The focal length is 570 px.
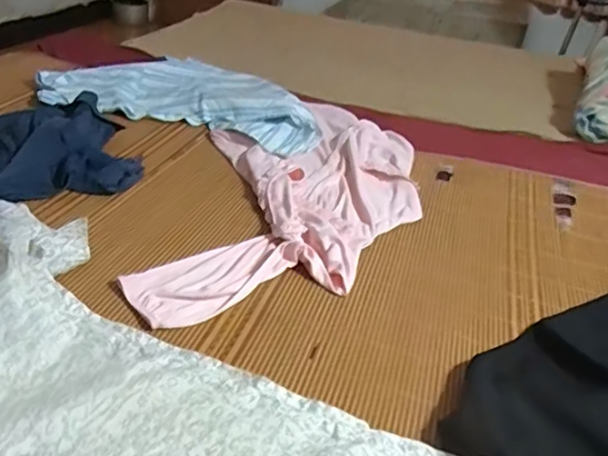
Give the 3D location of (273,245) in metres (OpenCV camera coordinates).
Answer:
(-0.046, 0.026, 0.834)

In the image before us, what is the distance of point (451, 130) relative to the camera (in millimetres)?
1338

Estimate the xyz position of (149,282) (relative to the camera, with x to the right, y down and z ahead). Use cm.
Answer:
(-20.0, 7.1, 72.4)

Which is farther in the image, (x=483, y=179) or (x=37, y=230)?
(x=483, y=179)

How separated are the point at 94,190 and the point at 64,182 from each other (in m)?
0.049

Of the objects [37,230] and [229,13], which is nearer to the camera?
[37,230]

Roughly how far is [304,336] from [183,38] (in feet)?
4.699

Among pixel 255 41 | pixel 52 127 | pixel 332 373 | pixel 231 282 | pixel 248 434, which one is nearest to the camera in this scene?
pixel 248 434

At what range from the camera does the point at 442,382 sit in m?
0.675

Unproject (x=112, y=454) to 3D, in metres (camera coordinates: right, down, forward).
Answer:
(-0.173, 0.205, 0.504)

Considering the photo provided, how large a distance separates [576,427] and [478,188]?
0.570 m

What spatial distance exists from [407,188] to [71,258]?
0.599 meters

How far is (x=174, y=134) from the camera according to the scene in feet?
3.706

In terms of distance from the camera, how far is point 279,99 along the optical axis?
3.978 feet

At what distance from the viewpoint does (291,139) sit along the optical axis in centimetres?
114.5

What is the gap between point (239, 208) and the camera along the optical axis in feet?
3.091

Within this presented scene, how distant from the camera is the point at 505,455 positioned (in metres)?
0.544

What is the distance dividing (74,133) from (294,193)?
0.388 m

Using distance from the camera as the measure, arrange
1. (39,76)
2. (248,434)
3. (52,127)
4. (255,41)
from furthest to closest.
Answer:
(255,41)
(39,76)
(52,127)
(248,434)

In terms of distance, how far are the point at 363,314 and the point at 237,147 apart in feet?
1.614

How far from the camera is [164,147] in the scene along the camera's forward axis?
108.2cm

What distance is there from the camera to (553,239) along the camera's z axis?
1.001m
